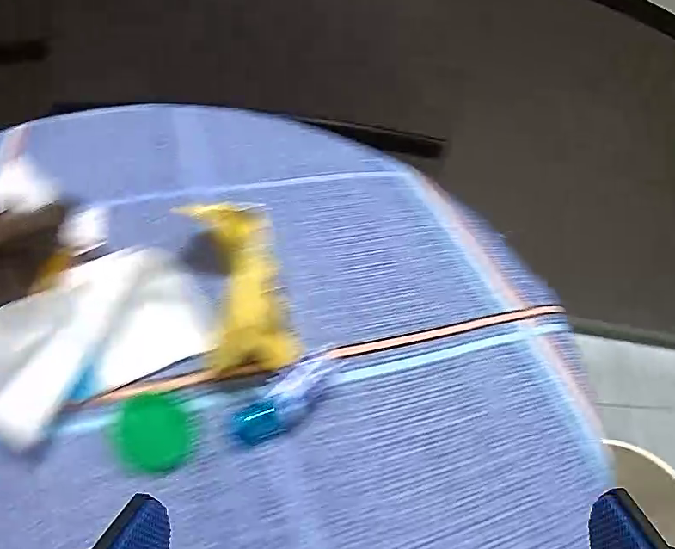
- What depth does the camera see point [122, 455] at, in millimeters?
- 204 mm.
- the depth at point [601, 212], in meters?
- 0.919 m.
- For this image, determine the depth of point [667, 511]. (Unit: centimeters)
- 34.5 cm.
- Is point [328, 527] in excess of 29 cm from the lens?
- No.
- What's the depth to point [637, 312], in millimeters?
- 1097 mm.
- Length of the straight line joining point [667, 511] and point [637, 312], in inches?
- 34.3 in.
